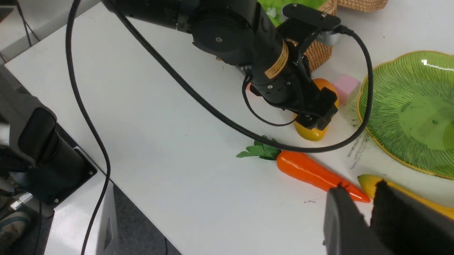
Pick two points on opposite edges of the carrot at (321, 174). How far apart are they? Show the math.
Physical size ≈ 17.6 cm
Endpoints: (248, 146), (361, 190)
Apparent size = √((361 − 248)² + (190 − 146)²) = 121 px
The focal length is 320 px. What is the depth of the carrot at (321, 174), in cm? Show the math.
Depth = focal length × physical size ÷ apparent size = 320 × 17.6 ÷ 121 = 46.5 cm
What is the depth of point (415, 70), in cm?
57.5
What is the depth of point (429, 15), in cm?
67.3
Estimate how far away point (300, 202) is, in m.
0.489
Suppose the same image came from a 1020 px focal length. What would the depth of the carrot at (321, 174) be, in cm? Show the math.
Depth = focal length × physical size ÷ apparent size = 1020 × 17.6 ÷ 121 = 148.4 cm
